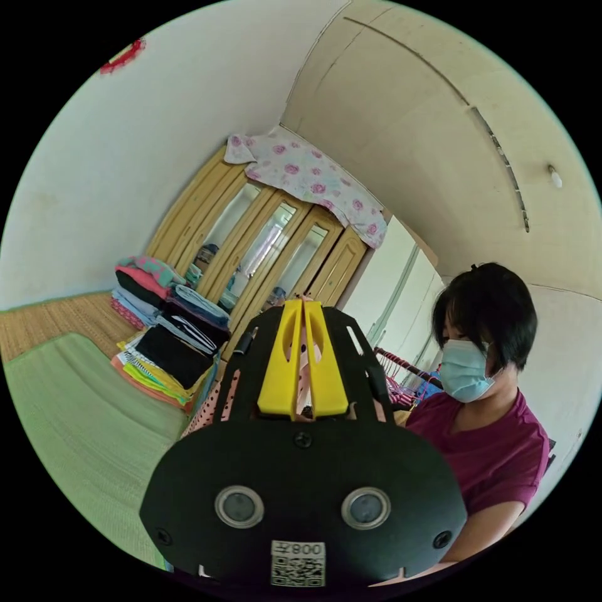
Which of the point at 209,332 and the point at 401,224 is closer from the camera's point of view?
the point at 209,332

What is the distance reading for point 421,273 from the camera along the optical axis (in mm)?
3352

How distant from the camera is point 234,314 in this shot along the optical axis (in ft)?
6.98

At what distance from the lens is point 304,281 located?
237.6cm

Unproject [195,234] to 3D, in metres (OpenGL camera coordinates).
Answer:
(-1.245, 0.843, -1.717)

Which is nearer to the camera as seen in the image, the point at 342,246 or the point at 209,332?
the point at 209,332

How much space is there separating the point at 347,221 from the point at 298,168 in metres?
1.00

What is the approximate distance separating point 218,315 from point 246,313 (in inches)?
28.55

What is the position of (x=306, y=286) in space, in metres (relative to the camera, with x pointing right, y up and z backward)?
(0.043, 0.289, -2.403)

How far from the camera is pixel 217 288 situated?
200.7 cm

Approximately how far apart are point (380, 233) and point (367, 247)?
1.081 feet

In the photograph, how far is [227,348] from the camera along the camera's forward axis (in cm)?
210.4

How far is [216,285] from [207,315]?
0.70 m

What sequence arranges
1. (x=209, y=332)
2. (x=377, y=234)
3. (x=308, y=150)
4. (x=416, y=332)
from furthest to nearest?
(x=416, y=332), (x=377, y=234), (x=308, y=150), (x=209, y=332)

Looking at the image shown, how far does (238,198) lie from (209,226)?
0.54 m

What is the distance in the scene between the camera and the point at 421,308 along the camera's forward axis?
3563 mm

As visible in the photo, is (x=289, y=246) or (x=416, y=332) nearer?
(x=289, y=246)

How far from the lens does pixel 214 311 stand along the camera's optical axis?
1448mm

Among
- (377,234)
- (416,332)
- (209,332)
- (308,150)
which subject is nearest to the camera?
(209,332)

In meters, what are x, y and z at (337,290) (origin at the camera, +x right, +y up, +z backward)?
(0.511, 0.253, -2.638)

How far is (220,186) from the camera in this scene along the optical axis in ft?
5.45

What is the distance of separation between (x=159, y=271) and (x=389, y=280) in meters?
3.28

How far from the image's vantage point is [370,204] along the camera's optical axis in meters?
2.44
